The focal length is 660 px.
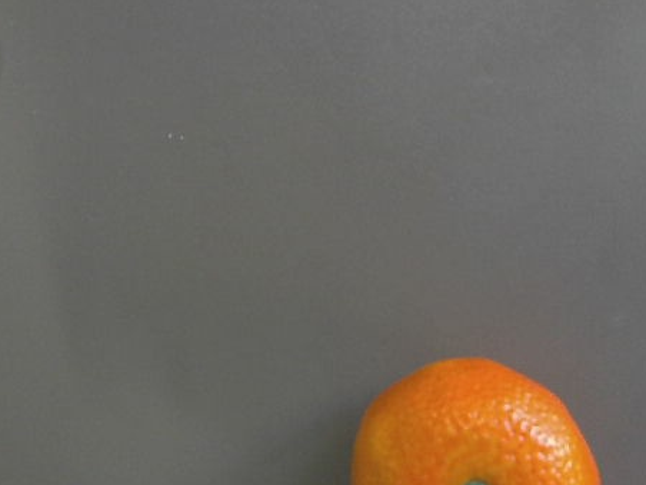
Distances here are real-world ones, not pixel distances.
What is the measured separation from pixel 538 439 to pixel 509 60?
13.4 cm

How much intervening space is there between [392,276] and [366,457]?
0.226ft

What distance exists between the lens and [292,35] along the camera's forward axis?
0.255m

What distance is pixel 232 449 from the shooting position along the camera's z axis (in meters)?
0.245

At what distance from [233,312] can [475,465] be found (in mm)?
108

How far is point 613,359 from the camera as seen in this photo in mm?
223

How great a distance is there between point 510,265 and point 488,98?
0.061 m

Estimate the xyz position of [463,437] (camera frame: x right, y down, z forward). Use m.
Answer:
(0.039, 0.053, 0.181)

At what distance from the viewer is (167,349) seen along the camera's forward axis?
25.3 centimetres

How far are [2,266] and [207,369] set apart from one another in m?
0.097

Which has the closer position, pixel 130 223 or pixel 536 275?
pixel 536 275

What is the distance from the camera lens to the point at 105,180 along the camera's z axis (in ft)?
0.868

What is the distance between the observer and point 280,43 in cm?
25.5

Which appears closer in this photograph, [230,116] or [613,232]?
[613,232]

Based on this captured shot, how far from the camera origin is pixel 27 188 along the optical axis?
0.271m

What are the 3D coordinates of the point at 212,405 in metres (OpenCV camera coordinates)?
(-0.041, 0.061, 0.248)

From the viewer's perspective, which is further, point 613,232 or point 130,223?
point 130,223

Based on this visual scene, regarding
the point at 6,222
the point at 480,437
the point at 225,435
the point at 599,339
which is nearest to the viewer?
the point at 480,437

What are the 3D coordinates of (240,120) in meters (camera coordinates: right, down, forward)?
(-0.032, -0.047, 0.256)

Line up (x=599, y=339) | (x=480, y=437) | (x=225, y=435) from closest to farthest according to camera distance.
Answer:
(x=480, y=437), (x=599, y=339), (x=225, y=435)

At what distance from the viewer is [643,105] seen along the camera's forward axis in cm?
22.8

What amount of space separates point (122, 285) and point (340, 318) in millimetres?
87

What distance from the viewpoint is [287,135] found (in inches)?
9.91
